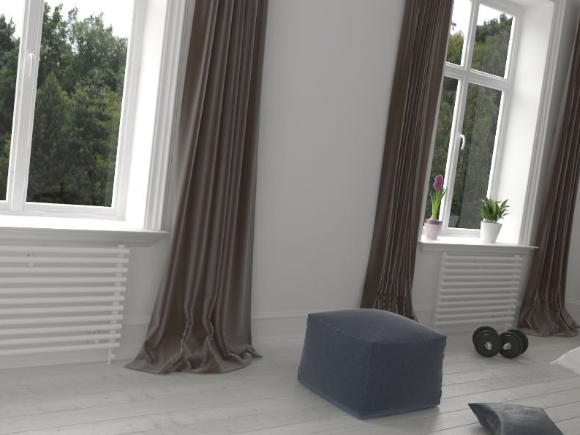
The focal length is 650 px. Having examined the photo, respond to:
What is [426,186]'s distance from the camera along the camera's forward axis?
4.44 m

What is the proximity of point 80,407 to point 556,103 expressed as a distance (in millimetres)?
4229

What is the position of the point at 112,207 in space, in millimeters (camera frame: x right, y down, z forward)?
(-982, -57, 3633)

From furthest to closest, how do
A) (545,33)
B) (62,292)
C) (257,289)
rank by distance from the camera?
(545,33), (257,289), (62,292)

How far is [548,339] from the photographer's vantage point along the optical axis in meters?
4.94

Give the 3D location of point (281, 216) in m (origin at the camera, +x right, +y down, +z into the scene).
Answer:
(-0.05, 0.00, 3.84)

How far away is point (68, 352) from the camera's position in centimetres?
324

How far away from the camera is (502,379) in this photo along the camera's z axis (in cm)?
378

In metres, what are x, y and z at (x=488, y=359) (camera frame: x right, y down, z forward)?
(1.29, 0.93, 4.19)

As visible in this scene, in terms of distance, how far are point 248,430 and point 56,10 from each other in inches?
89.5

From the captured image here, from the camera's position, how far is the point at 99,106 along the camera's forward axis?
352 centimetres

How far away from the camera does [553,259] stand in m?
5.26

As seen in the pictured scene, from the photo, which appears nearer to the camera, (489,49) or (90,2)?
(90,2)

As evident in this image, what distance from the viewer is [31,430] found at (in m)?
2.49

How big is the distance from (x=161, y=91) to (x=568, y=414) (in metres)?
2.69

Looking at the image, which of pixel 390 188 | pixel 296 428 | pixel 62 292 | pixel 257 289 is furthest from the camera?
pixel 390 188

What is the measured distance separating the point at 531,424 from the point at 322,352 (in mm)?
982

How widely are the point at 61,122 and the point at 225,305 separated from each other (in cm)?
128

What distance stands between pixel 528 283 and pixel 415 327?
2.43 meters

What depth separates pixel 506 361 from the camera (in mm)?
4185

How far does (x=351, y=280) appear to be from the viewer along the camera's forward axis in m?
4.21

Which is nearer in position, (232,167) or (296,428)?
(296,428)

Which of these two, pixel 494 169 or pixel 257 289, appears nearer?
pixel 257 289
